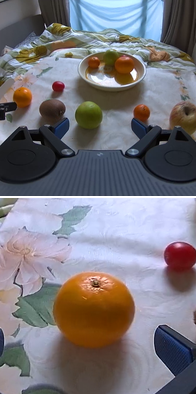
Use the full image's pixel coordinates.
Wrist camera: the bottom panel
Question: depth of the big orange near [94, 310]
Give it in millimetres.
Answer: Approximately 170 mm.

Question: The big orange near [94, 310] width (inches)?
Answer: 2.2 in

